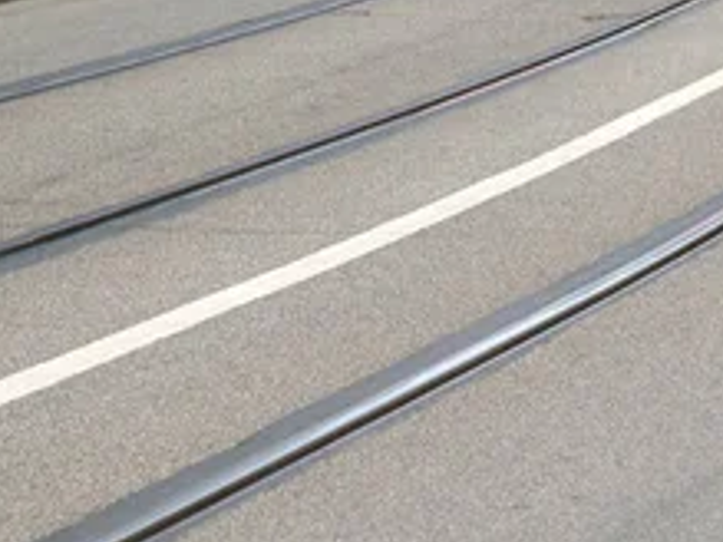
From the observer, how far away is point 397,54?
577 inches

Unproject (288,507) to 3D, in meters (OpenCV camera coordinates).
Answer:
(-0.15, 0.49, 6.86)

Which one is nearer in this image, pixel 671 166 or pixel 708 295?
pixel 708 295

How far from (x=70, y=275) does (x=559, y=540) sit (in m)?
3.08

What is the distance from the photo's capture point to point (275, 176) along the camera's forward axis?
11188 millimetres

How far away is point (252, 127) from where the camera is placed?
40.7 ft

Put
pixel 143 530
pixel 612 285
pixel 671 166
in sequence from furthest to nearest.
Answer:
pixel 671 166
pixel 612 285
pixel 143 530

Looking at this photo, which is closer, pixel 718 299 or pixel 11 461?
pixel 11 461

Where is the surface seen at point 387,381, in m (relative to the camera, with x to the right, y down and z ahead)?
(0.06, 0.27, 7.99)

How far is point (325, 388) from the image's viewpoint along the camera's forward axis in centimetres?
791

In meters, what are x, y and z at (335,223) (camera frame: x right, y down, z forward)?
(-0.08, -0.15, 10.24)

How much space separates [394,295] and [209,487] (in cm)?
219

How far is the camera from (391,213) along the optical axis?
410 inches

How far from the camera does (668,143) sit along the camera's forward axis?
11.9 metres

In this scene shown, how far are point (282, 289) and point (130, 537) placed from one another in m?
2.65

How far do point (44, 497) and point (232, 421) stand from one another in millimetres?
790

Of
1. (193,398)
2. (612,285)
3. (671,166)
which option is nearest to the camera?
(193,398)

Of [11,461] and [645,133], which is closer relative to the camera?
[11,461]

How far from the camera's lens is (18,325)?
341 inches

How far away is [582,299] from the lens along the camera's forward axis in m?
9.01

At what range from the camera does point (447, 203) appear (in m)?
10.6

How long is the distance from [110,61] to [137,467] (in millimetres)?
7519

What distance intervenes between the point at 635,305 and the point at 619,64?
5.31 metres
